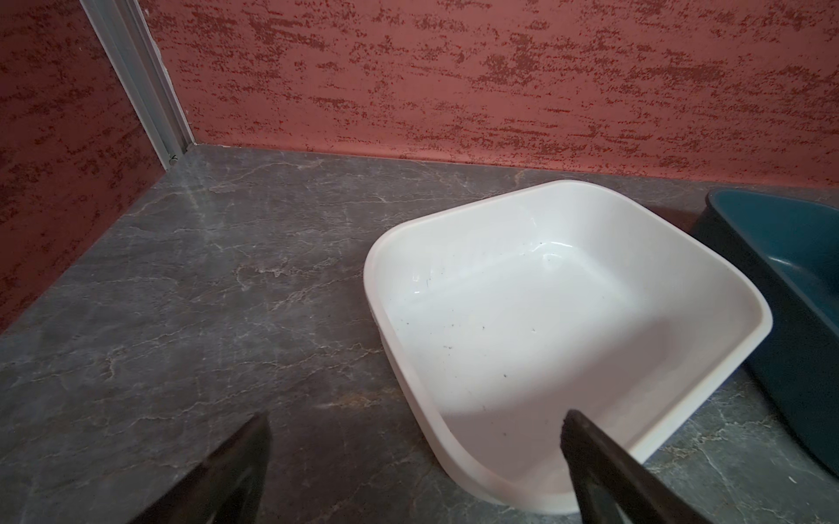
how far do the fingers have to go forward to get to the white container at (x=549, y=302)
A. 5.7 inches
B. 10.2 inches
A. 5.7 inches
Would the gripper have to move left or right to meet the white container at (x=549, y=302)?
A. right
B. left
A. right
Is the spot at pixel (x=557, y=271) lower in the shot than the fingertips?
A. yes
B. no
B. no
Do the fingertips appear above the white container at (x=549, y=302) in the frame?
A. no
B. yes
A. no
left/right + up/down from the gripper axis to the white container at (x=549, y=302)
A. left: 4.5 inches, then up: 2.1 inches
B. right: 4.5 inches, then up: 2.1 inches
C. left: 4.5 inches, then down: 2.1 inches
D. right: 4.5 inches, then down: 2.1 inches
D. right: 4.5 inches, then down: 2.1 inches
